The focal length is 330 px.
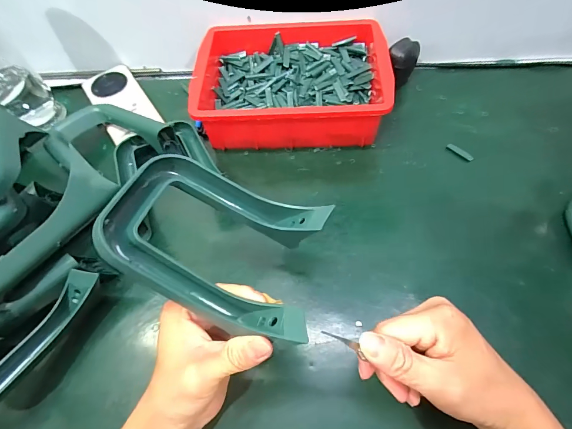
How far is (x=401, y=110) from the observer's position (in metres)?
0.467

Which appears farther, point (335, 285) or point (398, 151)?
point (398, 151)

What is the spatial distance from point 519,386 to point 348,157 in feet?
0.976

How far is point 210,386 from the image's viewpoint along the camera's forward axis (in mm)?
223

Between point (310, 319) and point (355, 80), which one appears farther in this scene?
point (355, 80)

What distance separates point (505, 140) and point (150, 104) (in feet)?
1.647

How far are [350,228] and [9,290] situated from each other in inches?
13.54

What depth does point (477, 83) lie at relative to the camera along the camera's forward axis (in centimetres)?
48.4

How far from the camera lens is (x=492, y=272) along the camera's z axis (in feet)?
1.128

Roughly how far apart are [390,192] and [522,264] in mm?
155

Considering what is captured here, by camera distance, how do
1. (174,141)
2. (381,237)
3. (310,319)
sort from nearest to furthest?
1. (310,319)
2. (381,237)
3. (174,141)

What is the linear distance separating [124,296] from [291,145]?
0.887 ft

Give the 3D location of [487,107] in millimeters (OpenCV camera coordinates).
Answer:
(281, -150, 464)

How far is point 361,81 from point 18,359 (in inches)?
19.47

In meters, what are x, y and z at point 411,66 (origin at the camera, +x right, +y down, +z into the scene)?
(0.180, -0.213, 0.475)

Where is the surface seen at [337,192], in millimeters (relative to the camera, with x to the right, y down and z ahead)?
(64, -27, 408)

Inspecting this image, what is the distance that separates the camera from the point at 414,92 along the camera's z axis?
48.5cm

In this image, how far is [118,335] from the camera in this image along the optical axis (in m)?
0.342

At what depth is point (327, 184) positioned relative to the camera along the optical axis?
41.5 cm

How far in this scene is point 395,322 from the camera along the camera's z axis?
0.768 ft

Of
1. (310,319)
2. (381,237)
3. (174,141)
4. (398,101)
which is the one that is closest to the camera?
(310,319)

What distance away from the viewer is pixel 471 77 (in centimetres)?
49.1

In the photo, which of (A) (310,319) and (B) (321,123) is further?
(B) (321,123)
